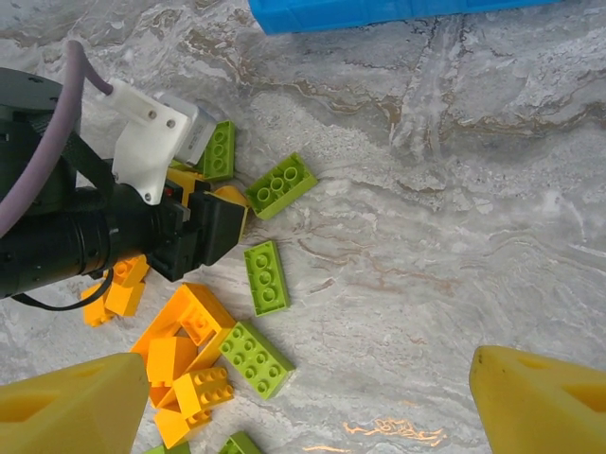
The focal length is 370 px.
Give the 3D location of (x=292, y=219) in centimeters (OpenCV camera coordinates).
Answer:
(-1.2, -0.7, 35.6)

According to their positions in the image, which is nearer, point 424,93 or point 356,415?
point 356,415

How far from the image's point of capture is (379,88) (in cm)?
35.3

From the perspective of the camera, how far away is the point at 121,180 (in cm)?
25.9

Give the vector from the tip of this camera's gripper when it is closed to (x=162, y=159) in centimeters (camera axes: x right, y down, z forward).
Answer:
(-9.5, -8.0, 15.0)

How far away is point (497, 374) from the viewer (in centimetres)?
8.2

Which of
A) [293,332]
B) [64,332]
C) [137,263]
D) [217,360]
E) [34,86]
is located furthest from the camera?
[64,332]

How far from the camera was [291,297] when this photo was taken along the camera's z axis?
33.8 centimetres

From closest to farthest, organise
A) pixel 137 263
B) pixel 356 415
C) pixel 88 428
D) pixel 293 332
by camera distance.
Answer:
pixel 88 428
pixel 356 415
pixel 293 332
pixel 137 263

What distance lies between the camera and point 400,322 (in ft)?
0.975

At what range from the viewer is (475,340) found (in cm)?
27.4

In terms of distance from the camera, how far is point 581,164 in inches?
10.77

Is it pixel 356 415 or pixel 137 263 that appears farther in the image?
pixel 137 263

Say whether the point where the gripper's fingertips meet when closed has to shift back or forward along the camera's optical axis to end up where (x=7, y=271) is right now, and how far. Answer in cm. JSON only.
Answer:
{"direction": "forward", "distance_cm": 10.3}

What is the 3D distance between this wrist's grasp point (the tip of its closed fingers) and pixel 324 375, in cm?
23.5

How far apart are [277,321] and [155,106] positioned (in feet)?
0.673

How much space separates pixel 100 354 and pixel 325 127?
34.8 centimetres

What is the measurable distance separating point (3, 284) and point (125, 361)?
0.165 m

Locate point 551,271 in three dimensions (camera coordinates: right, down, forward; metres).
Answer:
(0.179, 0.032, 0.265)

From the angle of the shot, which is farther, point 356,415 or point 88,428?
point 356,415

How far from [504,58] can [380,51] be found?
111 millimetres

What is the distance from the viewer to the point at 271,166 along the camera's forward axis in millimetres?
379

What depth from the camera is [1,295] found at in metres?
0.202

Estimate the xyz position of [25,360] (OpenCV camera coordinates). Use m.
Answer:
(-0.345, 0.165, 0.452)

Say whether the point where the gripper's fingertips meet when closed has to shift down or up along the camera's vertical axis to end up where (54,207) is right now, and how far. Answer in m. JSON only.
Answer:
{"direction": "up", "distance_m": 0.047}

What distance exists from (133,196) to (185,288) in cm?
11.9

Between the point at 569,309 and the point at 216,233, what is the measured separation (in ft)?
0.869
